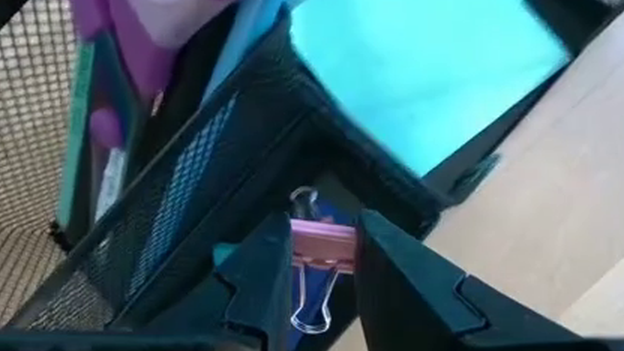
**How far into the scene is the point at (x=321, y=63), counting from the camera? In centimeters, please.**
18 centimeters

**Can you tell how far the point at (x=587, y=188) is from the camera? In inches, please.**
8 inches

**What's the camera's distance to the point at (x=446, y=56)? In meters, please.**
0.19 meters

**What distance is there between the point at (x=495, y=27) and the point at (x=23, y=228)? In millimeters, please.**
205 millimeters

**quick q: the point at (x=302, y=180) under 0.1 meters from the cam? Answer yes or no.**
no

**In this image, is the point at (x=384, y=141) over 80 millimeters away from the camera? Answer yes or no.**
yes

